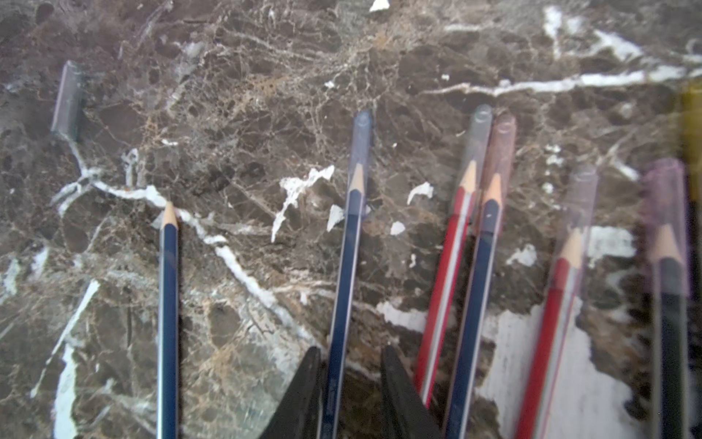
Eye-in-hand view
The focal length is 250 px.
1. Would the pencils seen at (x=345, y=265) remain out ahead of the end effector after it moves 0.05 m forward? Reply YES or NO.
NO
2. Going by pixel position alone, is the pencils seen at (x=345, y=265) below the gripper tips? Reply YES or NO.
NO
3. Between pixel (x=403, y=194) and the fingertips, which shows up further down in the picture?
the fingertips
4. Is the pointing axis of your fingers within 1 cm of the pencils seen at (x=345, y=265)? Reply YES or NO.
NO
